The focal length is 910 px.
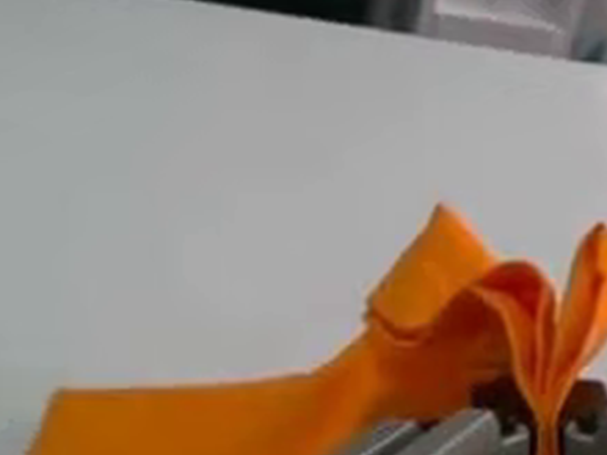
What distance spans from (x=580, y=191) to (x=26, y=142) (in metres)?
0.291

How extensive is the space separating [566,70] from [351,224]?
0.886 ft

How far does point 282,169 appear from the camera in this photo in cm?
48.4

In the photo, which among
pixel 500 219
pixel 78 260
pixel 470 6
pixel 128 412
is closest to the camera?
pixel 128 412

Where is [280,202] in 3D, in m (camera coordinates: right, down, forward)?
(-0.010, -0.013, 0.458)

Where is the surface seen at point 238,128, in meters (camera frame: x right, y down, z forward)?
(-0.033, -0.055, 0.511)

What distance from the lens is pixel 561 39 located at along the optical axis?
1.621 metres

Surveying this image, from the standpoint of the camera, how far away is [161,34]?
58.8cm

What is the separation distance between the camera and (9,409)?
0.340m

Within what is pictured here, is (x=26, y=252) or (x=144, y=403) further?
(x=26, y=252)

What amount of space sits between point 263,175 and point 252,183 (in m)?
0.011

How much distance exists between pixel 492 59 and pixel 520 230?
20.5 centimetres

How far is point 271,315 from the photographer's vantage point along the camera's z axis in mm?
392

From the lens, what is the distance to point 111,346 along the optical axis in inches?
14.59

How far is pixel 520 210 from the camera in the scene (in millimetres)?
477

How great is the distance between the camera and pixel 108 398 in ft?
1.098

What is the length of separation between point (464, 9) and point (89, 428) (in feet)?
4.596

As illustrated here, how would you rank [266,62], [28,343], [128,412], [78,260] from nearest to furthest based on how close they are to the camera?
1. [128,412]
2. [28,343]
3. [78,260]
4. [266,62]

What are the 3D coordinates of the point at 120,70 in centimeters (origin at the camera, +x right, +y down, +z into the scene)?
(-10.2, -9.0, 54.5)

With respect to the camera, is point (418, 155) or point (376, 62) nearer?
point (418, 155)

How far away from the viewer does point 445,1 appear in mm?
1596

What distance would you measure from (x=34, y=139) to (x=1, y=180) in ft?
0.123
